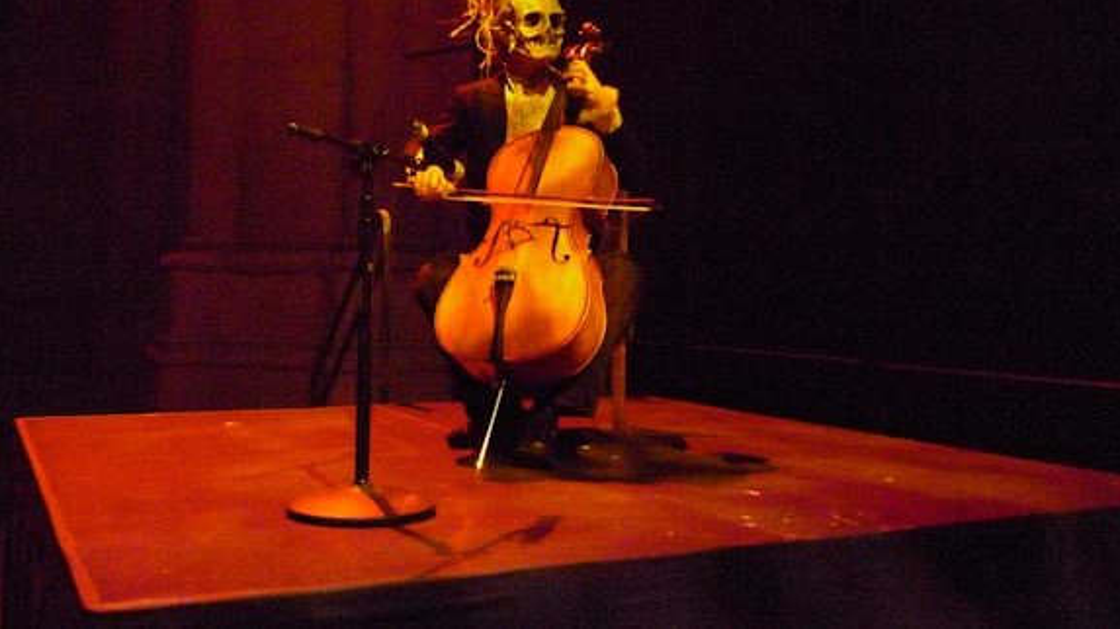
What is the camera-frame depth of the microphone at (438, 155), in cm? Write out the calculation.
Opposite edges: (415, 119), (415, 177)
Actual size parallel to the image plane ≈ 16.9 cm
Size in pixels = 177 − 119 = 58 px
Focal length ≈ 1170 px
Distance from the camera = focal length × actual size / size in pixels = 1170 × 16.9 / 58 = 340.9 cm
